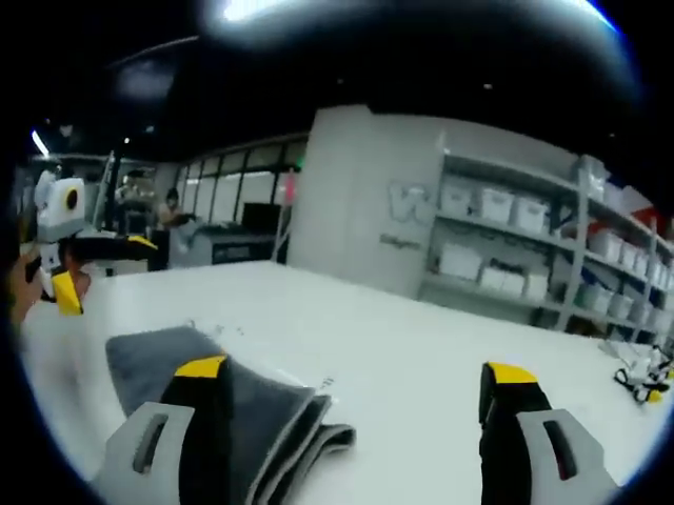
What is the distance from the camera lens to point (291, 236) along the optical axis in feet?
9.047

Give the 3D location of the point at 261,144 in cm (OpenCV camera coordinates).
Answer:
(-172.6, -227.2, 363.7)

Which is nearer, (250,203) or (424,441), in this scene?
(424,441)

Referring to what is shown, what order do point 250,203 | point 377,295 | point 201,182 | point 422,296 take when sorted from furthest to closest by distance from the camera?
point 201,182
point 250,203
point 422,296
point 377,295

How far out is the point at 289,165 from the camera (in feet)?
11.706

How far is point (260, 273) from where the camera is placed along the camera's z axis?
32.59 inches

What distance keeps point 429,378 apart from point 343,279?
7.865ft

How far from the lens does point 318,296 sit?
684 mm

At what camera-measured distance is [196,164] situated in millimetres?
4704

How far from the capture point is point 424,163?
231.3cm

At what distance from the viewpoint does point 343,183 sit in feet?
8.434

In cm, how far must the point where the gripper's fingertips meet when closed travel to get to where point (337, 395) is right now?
19.3

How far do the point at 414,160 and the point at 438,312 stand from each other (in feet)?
7.185

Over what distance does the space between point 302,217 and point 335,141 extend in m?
1.067

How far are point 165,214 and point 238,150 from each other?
8.212ft

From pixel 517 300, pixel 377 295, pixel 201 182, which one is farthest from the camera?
pixel 201 182

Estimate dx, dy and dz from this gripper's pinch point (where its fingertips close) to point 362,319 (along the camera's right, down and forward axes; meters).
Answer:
(0.018, 0.091, 0.434)

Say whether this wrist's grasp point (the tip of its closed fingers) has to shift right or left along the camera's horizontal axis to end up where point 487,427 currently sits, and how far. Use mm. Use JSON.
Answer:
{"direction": "right", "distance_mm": 42}

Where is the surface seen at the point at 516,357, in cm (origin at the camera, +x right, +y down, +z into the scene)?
(40.9, 23.5, 40.5)

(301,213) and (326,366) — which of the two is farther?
(301,213)

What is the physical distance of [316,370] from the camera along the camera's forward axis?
0.317 metres

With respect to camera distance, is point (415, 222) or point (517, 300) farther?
point (415, 222)

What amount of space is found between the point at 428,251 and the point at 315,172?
1.715 metres

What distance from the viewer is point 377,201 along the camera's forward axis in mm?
2543

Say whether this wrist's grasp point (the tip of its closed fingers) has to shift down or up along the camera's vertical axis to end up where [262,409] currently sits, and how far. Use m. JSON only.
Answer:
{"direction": "down", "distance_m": 0.087}

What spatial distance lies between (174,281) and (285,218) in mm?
2249

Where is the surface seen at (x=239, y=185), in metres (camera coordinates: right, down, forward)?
(-2.305, -1.585, 4.020)
